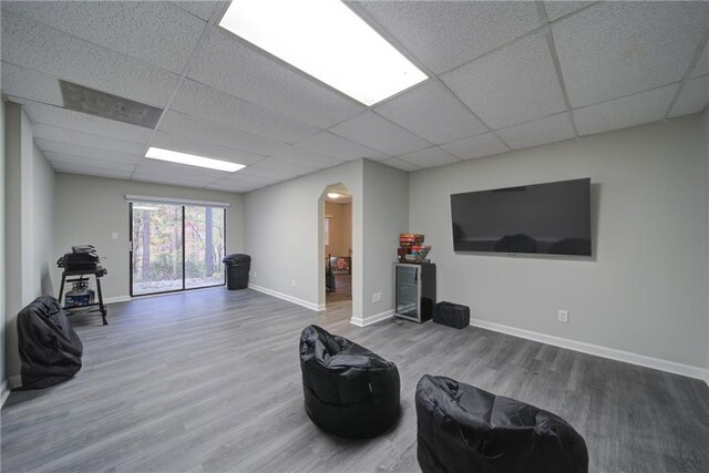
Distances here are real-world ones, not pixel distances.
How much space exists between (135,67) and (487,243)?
394 cm

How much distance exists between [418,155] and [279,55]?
7.80 feet

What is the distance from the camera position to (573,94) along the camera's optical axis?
6.68 ft

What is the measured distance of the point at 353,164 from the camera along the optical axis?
12.7 ft

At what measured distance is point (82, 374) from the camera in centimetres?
240

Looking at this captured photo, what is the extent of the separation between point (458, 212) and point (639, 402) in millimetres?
2537

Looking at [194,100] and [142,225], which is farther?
[142,225]

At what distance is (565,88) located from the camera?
1945mm

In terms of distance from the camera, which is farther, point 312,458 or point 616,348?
point 616,348

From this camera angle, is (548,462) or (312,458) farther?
(312,458)

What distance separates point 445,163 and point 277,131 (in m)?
2.54

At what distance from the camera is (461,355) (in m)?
2.83

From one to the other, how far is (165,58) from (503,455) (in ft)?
9.15

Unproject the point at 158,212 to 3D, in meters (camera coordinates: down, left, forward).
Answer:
(-0.54, 4.33, 5.70)

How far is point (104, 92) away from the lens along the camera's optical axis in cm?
200

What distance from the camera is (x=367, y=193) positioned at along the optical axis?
3814 millimetres

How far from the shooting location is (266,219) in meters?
5.89

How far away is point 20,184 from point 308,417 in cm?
304

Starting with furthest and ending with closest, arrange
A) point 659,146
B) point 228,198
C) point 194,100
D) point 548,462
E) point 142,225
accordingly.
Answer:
point 228,198, point 142,225, point 659,146, point 194,100, point 548,462

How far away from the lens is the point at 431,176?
166 inches

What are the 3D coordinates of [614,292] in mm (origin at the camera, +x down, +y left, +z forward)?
(601, -2762, 2736)

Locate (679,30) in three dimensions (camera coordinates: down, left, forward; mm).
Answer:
(-1116, -1761, 1395)

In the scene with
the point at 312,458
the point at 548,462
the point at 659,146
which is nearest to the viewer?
the point at 548,462
